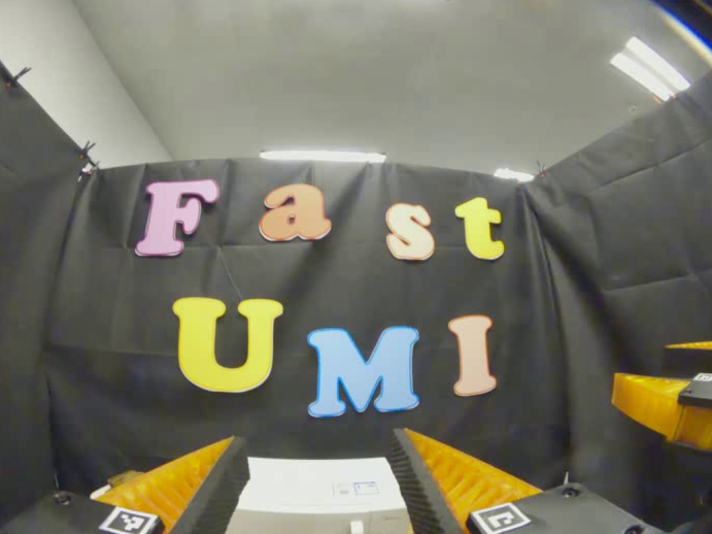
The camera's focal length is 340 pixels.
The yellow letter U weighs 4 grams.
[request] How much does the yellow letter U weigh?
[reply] The yellow letter U weighs 4 grams.
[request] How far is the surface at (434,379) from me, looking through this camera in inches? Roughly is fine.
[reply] 42 inches
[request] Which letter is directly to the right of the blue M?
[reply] The letter I.
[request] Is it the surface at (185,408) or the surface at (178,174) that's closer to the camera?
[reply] the surface at (185,408)
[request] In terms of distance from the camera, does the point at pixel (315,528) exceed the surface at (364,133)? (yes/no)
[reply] no
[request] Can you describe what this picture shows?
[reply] Colourful letters spelling "Fast UMI" hang on a black cloth backdrop, with orange gripper fingers and a white boxy object at the bottom of the view.
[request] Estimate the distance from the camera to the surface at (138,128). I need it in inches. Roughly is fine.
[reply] 93 inches
